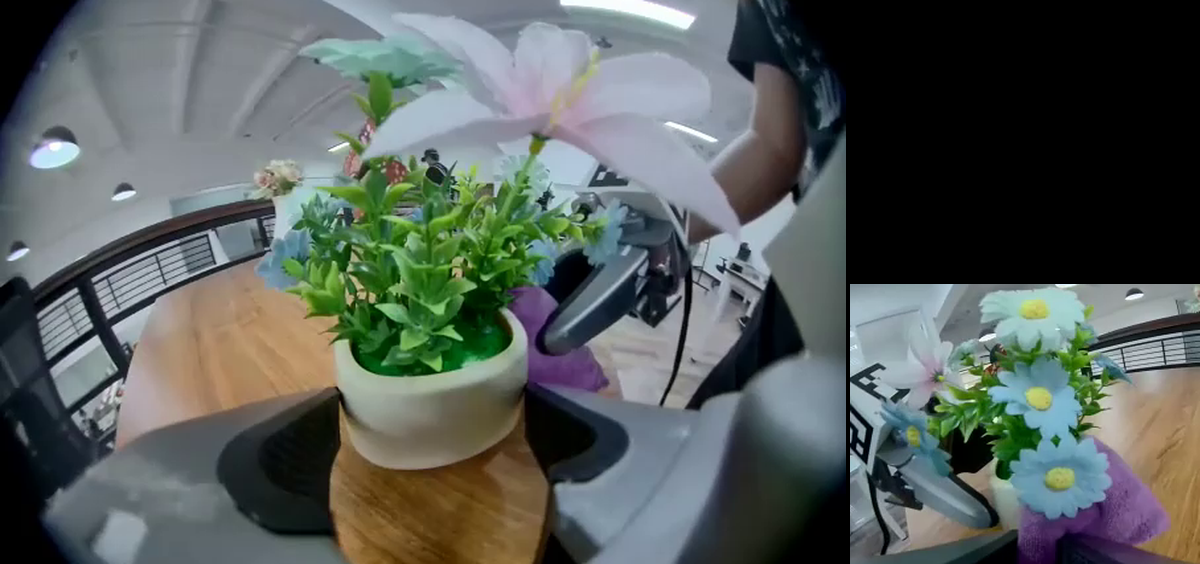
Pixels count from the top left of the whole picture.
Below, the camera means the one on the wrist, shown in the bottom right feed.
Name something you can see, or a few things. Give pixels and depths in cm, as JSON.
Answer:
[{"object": "purple cloth", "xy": [1127, 497], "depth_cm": 9.2}]

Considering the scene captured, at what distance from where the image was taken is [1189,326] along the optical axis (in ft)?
1.878

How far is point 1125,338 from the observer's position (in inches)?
33.97

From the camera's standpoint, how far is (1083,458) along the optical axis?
89 mm

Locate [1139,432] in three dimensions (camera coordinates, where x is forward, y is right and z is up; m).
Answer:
(0.265, 0.186, -0.012)

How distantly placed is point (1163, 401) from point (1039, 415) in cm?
40.7

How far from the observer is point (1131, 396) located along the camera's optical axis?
452 mm

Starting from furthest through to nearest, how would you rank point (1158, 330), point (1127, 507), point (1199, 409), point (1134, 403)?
1. point (1158, 330)
2. point (1134, 403)
3. point (1199, 409)
4. point (1127, 507)

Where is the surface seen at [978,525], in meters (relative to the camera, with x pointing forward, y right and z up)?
(0.130, -0.038, -0.079)

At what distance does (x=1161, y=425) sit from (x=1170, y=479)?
142 millimetres

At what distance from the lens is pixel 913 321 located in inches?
88.97

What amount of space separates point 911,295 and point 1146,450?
3.179 metres

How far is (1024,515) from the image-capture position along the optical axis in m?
0.091

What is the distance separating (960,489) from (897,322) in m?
3.037

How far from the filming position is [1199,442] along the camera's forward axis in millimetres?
181

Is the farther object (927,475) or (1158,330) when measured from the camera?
(1158,330)

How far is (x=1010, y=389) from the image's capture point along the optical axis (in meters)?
0.093

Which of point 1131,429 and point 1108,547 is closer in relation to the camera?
point 1108,547
